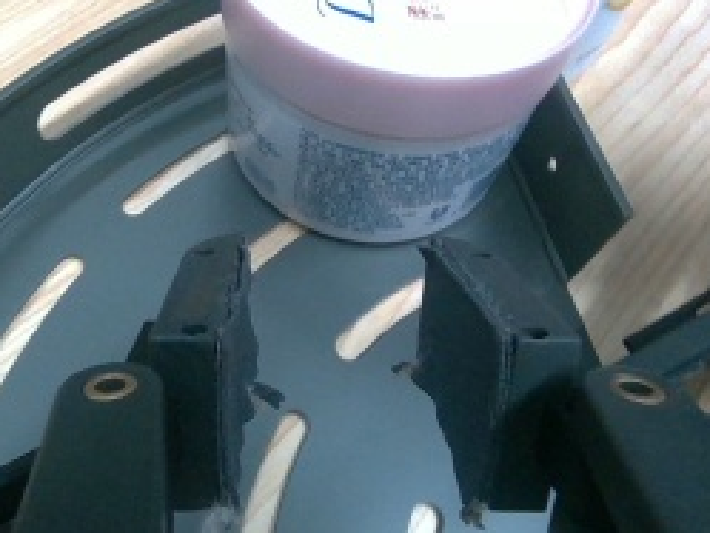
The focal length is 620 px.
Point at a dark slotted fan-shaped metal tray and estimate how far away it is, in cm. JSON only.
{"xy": [32, 354], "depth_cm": 17.0}
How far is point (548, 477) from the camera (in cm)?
7.7
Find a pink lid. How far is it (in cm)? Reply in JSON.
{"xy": [394, 66], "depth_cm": 13.5}
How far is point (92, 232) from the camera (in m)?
0.189
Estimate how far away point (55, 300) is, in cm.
17.9
